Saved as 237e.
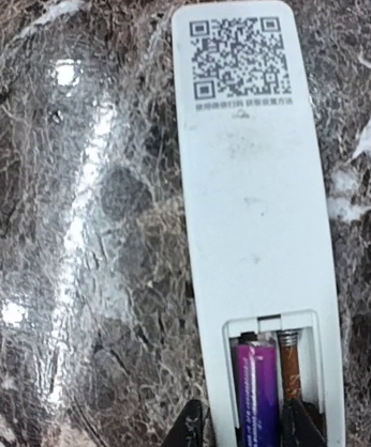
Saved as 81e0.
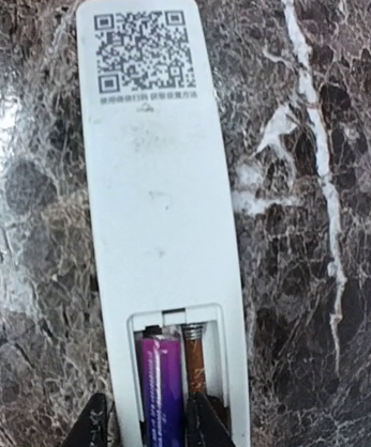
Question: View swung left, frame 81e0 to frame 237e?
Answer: Yes

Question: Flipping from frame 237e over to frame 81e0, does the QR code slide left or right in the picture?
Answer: Left

